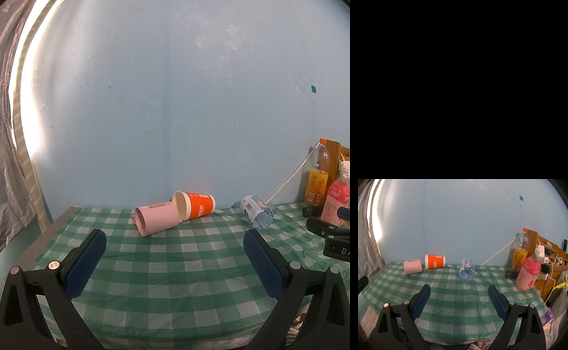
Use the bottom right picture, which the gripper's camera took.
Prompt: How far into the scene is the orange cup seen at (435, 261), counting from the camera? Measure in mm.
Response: 414 millimeters

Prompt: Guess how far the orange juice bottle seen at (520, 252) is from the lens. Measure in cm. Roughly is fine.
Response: 35 centimeters

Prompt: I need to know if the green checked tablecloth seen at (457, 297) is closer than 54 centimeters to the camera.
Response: Yes

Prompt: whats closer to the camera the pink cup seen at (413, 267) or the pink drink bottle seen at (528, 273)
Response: The pink drink bottle

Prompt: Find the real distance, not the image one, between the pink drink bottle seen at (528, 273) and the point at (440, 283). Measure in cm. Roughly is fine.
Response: 39 centimeters

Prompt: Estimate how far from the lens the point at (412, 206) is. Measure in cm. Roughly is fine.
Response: 33 centimeters

